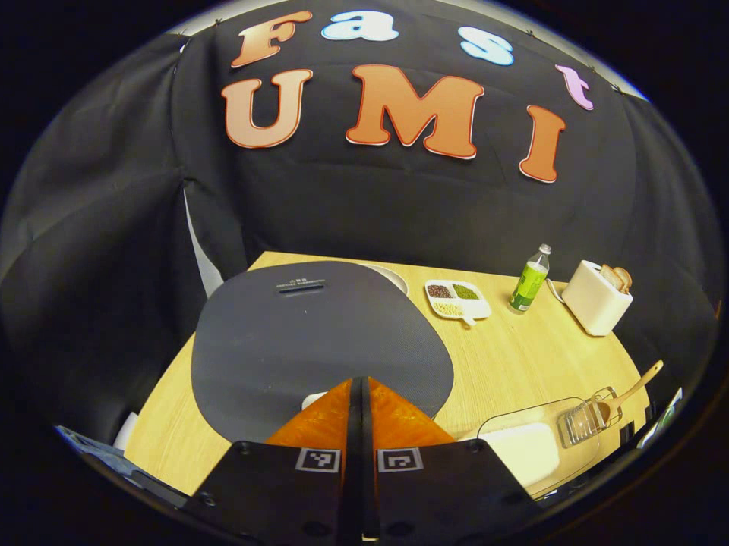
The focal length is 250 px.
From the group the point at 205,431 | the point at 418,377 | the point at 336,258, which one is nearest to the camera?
the point at 418,377

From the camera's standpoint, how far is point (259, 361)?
0.587ft

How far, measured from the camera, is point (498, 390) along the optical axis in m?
0.345

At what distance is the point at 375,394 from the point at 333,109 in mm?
697

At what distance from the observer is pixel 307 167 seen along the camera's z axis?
2.055 ft

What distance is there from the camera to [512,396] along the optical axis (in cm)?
32.6

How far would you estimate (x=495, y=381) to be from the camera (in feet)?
1.190

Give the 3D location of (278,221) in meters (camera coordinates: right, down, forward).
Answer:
(-0.283, -0.197, 0.751)

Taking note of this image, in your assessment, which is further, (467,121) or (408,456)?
(467,121)

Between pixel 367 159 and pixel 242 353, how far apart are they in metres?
0.600

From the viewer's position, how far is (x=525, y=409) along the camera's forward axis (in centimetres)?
29.4

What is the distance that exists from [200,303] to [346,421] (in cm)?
106.3

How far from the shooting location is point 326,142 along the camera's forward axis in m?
0.571

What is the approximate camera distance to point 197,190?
27.16 inches

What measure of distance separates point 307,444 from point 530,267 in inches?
23.38

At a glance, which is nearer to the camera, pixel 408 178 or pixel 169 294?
pixel 408 178

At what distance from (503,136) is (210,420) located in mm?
816

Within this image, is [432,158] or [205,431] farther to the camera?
[432,158]

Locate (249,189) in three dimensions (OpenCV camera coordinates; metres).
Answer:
(-0.374, -0.316, 0.692)

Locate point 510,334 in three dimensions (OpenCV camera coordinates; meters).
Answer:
(0.341, 0.160, 0.475)

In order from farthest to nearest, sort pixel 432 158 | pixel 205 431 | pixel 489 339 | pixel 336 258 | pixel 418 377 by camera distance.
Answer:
1. pixel 336 258
2. pixel 432 158
3. pixel 489 339
4. pixel 205 431
5. pixel 418 377

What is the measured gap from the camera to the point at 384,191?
64.0 centimetres

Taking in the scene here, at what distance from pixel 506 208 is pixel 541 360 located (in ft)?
1.549
